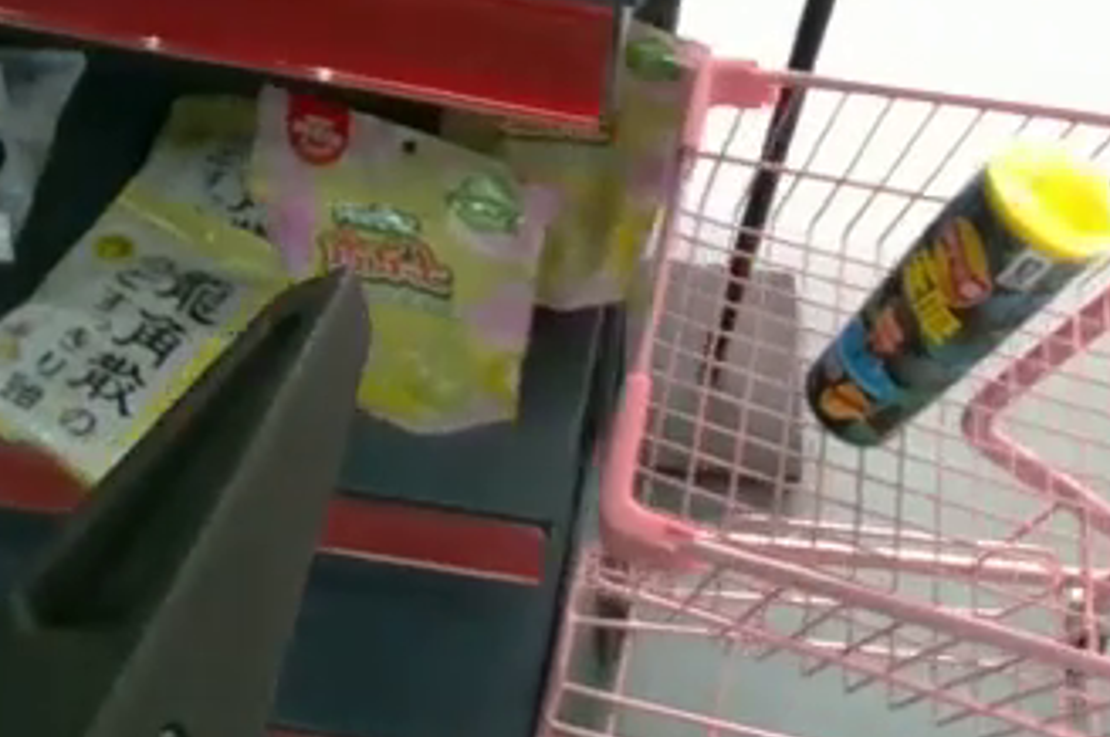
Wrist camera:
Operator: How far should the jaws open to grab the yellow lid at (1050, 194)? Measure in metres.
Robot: Close to 0.064 m.
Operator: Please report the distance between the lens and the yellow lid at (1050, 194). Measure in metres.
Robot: Depth: 0.509 m.
